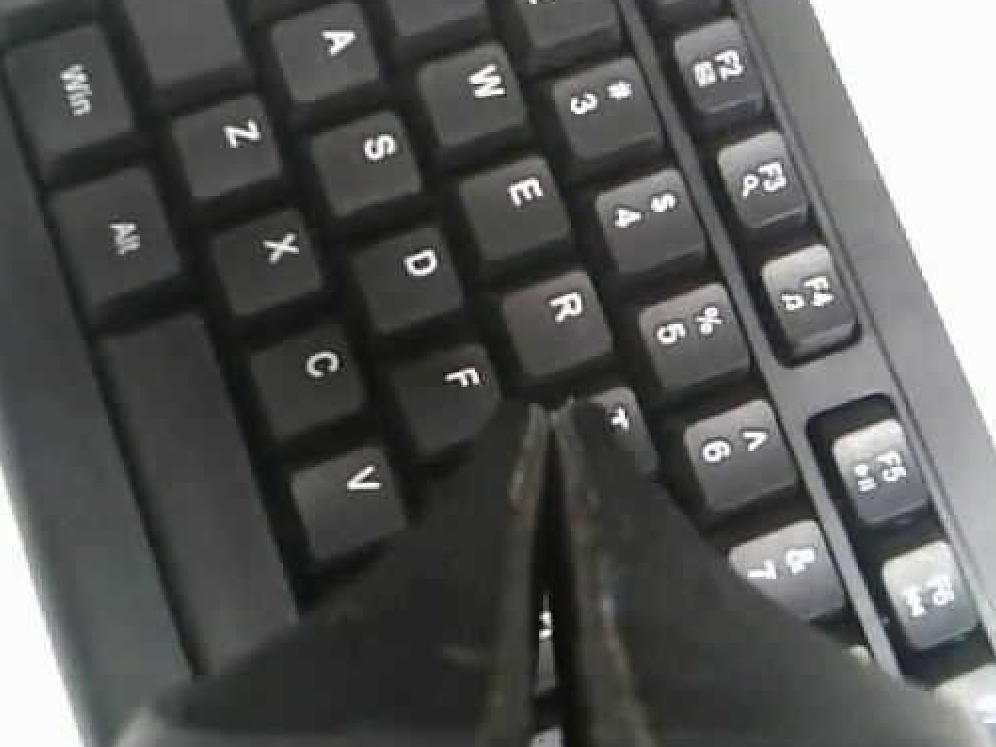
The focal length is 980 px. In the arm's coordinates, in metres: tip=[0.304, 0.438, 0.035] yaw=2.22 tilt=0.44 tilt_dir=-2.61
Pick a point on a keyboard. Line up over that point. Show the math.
Keyboard: at (350, 130)
Where the gripper would land: (534, 491)
Gap right in the picture ≈ -0.029 m
Gap up in the picture ≈ 0.055 m
Picture right, in the arm's axes = (cos(yaw), sin(yaw)) = (cos(2.22), sin(2.22)) = (-0.605, 0.797)
Picture up, in the arm's axes = (-sin(yaw), cos(yaw)) = (-0.797, -0.605)
Move = gap right × picture right + gap up × picture up = -0.029 × (-0.605, 0.797) + 0.055 × (-0.797, -0.605) = (-0.026, -0.056) m
New position = tip + move = (0.304, 0.438) + (-0.026, -0.056) = (0.278, 0.382) m
Length of the move = √((-0.026)² + (-0.056)²) = 0.062 m
Lined up before moving (within 0.02 m)? 0.062 ≥ 0.02, so no
